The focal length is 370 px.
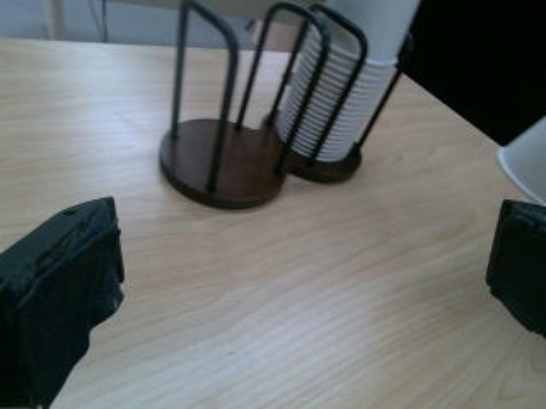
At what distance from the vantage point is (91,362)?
0.587 ft

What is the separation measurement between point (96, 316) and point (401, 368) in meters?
0.206

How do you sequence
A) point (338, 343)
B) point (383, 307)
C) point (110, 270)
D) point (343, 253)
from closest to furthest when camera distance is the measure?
point (110, 270)
point (338, 343)
point (383, 307)
point (343, 253)

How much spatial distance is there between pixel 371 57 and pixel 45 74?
0.957 feet

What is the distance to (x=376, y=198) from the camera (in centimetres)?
34.9

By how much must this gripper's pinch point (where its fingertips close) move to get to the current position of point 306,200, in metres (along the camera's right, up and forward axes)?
(0.020, 0.010, 0.205)

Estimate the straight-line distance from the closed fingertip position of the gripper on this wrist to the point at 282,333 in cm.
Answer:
13.0

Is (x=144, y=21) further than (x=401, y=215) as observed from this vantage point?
Yes

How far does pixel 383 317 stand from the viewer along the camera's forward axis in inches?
9.93

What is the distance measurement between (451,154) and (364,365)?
13.41 inches

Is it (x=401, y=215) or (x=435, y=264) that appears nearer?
(x=435, y=264)

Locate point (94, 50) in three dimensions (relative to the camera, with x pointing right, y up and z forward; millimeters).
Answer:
(-193, 167, 393)

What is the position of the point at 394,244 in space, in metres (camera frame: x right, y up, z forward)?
(0.102, -0.034, 0.311)

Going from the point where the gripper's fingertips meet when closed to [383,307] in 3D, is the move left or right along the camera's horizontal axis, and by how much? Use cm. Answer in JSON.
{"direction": "right", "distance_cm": 6.8}

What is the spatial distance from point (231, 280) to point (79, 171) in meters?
0.138

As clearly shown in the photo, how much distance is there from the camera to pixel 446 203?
0.379m

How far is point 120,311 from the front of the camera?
20.1 centimetres

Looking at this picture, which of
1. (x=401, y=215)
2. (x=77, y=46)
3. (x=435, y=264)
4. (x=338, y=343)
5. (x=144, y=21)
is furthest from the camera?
(x=144, y=21)

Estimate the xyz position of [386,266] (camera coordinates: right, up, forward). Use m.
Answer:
(0.088, -0.048, 0.289)

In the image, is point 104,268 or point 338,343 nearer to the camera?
point 104,268

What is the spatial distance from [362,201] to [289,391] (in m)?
0.190

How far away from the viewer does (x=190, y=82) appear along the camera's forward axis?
0.404 meters

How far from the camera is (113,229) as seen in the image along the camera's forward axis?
0.081 meters

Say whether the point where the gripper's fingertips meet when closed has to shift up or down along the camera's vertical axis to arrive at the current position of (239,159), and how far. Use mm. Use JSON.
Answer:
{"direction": "up", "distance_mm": 44}

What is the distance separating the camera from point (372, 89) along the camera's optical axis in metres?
0.304

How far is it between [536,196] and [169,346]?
23.0 cm

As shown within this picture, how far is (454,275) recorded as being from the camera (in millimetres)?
305
